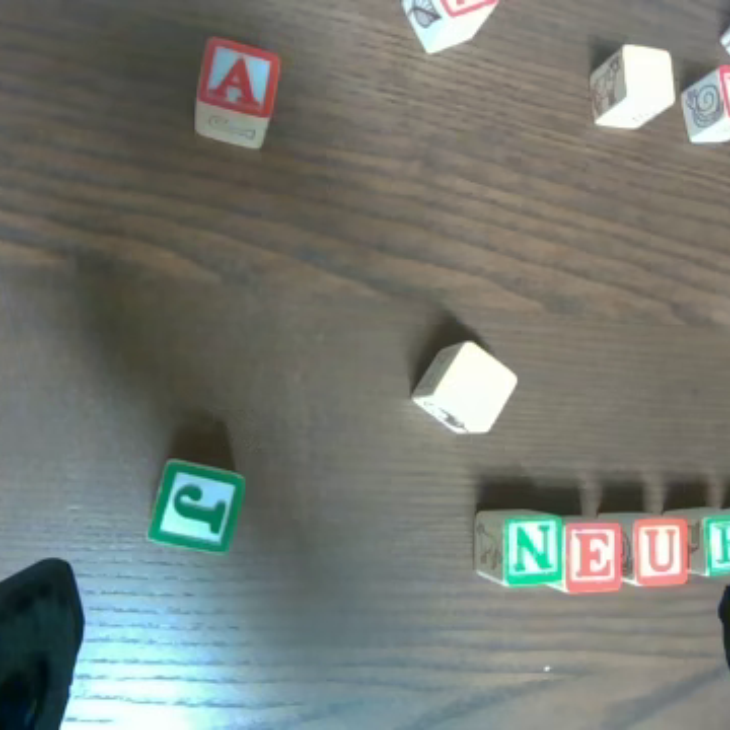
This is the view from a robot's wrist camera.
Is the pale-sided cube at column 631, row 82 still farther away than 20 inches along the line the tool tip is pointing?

no

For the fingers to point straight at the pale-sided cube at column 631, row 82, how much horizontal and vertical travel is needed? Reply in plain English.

Needs 4.7 inches right and 2.2 inches up to point at the pale-sided cube at column 631, row 82.

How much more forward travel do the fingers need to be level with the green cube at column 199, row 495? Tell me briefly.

The green cube at column 199, row 495: 5.1 inches.

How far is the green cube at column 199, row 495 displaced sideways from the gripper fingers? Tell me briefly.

Close to 2.9 inches left.

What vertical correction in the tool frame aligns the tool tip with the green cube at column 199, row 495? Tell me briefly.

The gripper should go 3.2 inches down.

